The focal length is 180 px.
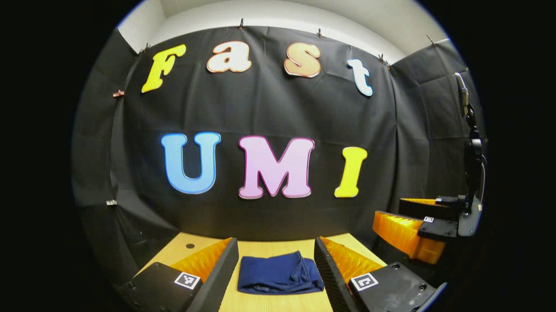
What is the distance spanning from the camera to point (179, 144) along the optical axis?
64.9 centimetres

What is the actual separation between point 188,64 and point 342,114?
2.528ft

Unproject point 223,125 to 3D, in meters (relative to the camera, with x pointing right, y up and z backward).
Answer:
(-0.214, 0.141, -0.665)

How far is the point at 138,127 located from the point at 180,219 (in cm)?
54.5

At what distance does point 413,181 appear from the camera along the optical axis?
763mm

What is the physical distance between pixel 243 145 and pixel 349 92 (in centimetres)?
57.5

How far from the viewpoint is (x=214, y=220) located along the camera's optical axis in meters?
0.69

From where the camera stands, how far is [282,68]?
690 millimetres

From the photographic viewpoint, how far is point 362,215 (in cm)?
77.7

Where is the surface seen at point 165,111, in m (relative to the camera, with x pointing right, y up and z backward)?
(-0.496, 0.231, -0.637)

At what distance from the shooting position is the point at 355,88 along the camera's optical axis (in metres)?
0.76

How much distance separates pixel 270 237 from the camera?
71.6 centimetres

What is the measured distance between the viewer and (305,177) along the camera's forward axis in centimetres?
71.0

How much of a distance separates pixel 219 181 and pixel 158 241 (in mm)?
547

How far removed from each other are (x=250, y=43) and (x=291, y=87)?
12.75 inches

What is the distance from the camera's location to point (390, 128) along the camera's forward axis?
2.599 feet

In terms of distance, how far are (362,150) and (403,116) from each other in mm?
391

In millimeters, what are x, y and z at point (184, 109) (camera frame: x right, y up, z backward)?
(-393, 229, -641)
